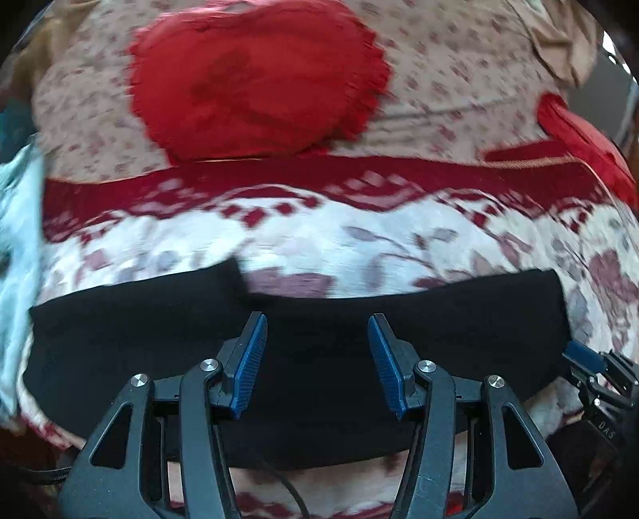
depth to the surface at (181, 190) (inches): 11
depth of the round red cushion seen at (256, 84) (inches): 10
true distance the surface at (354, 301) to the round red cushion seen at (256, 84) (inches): 12
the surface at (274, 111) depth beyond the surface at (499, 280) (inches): 4
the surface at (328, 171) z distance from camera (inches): 12
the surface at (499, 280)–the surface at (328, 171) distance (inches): 9
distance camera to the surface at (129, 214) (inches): 10
